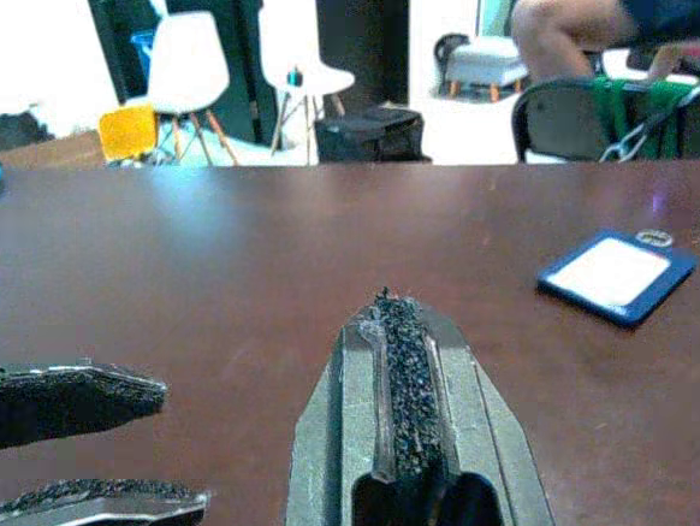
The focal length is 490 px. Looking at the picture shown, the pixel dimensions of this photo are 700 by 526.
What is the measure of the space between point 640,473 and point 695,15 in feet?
3.12

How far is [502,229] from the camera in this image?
0.41 m

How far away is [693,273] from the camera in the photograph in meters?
0.32

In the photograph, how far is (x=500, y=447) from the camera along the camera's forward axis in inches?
2.77

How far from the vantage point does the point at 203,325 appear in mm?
304

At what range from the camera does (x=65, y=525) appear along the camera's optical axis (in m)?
0.10

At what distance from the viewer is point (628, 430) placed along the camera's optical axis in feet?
0.70

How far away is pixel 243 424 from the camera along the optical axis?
228 millimetres

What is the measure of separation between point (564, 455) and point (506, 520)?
16.6cm

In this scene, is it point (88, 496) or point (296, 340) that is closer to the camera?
point (88, 496)

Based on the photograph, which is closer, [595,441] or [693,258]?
[595,441]

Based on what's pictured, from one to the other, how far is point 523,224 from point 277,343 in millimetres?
239

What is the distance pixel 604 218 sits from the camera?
1.332ft

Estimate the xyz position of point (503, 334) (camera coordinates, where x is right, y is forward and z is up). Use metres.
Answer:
(0.088, 0.280, -0.041)

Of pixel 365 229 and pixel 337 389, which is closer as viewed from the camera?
pixel 337 389

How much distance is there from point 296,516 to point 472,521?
25 mm

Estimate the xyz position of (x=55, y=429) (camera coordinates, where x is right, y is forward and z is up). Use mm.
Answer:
(-92, 152, -52)

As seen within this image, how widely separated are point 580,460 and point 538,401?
3.6 centimetres

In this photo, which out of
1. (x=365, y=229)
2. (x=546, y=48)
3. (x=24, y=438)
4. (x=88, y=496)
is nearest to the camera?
(x=88, y=496)

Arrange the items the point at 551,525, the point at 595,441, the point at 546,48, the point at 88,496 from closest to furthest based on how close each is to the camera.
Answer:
the point at 551,525, the point at 88,496, the point at 595,441, the point at 546,48

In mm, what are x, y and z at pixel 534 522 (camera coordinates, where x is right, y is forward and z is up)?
(24, 62, -33)

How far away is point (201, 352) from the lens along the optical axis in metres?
0.28

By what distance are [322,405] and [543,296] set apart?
26.8 centimetres
